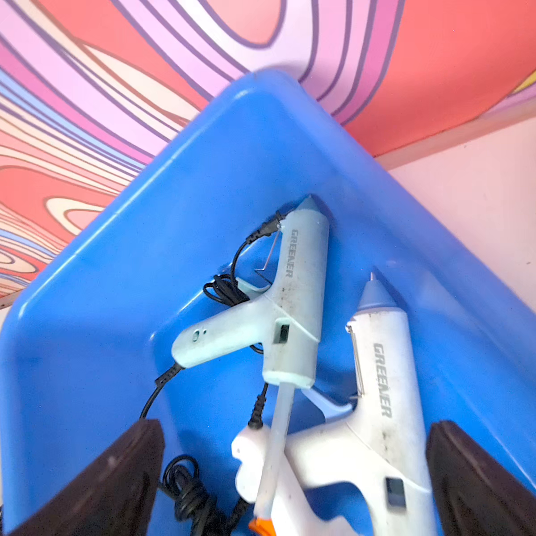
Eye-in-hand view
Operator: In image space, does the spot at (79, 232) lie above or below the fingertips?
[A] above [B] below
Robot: A
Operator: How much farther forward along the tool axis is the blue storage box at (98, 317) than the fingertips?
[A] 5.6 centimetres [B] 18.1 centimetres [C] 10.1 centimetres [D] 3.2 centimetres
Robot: B
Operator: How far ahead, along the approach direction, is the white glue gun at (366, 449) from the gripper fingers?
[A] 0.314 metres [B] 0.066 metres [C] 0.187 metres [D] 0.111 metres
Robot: B
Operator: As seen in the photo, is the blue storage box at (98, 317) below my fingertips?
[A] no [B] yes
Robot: A
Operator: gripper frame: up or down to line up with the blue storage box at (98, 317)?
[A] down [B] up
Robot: A
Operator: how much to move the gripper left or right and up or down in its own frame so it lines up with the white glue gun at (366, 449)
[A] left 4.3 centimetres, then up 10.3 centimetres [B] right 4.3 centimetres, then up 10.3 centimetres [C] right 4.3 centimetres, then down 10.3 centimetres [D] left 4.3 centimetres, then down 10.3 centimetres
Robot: C
